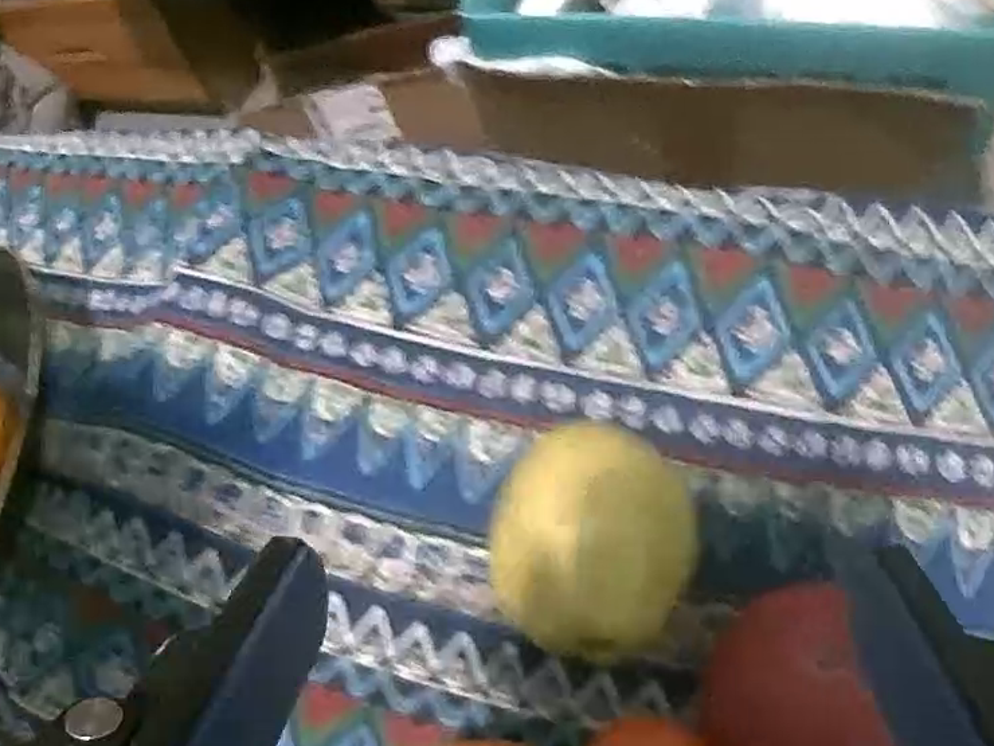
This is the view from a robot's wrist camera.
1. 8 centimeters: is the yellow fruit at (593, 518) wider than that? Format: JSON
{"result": false}
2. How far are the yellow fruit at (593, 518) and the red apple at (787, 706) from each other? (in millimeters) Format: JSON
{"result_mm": 83}
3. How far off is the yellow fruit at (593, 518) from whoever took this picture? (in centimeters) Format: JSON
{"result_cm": 25.1}
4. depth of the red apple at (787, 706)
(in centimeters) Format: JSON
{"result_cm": 22.3}
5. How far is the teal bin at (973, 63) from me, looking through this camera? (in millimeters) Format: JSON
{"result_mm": 437}
